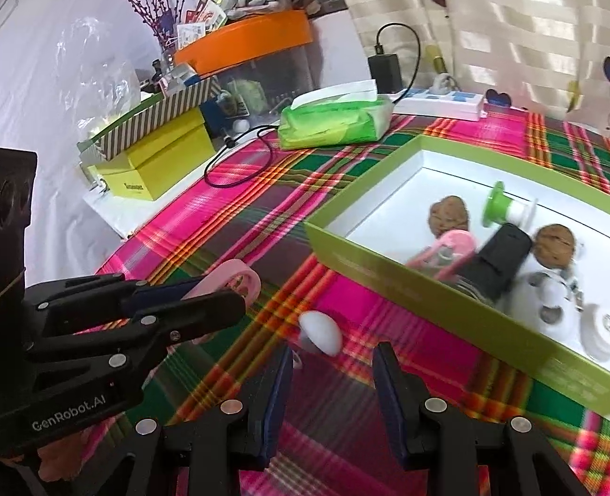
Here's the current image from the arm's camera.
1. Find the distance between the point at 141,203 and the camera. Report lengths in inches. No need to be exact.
It's 17 inches away.
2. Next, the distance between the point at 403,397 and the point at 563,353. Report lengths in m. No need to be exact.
Somewhere around 0.07 meters.
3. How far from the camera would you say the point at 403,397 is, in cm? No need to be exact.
Close to 7 centimeters.
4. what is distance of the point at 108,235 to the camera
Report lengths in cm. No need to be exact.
Its depth is about 90 centimeters.
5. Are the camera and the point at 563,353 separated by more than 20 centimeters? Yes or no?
No.
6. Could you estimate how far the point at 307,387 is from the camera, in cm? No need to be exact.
Close to 13 centimeters.
